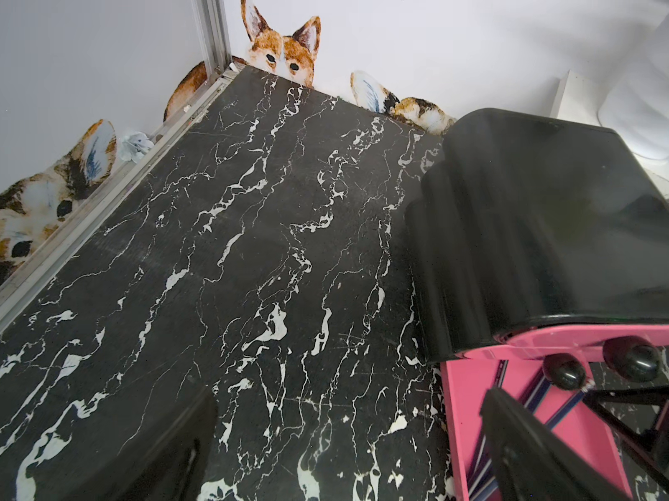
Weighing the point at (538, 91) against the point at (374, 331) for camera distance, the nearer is the point at (374, 331).
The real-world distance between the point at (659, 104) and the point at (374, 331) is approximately 13.9 inches.
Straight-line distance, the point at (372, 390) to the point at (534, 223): 8.5 inches.
